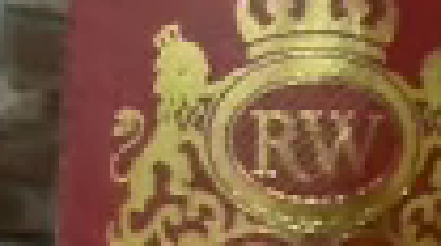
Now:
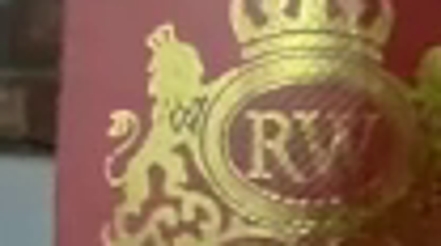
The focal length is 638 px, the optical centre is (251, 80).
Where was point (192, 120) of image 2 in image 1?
moved
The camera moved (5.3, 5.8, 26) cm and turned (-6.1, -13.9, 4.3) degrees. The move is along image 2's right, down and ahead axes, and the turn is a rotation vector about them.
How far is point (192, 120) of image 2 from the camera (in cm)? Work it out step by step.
Same point in image 1: it moved, so can't triangulate
Estimated depth ≈ 6.2 cm
